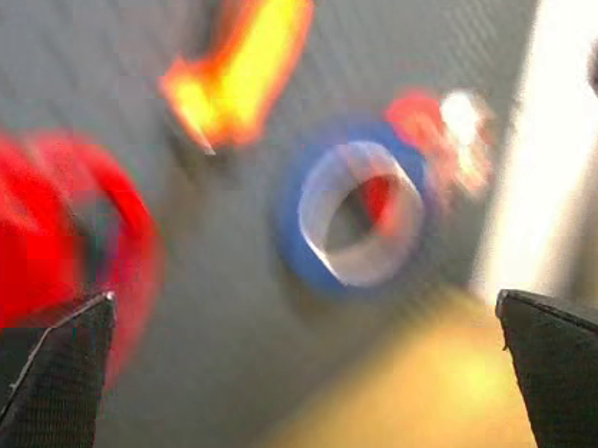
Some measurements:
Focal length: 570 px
Q: Which one is farther, camera-wise: the spot at (x=369, y=208) or the spot at (x=126, y=153)?
A: spot at (x=369, y=208)
Q: Is the spot at (x=196, y=225) nearer the camera than the spot at (x=259, y=380), or is it the reverse?
A: spot at (x=196, y=225)
Q: How far does the spot at (x=275, y=215) lie from the point of view of this shot? In inches, please. No need to be exact. Number only.
A: 14
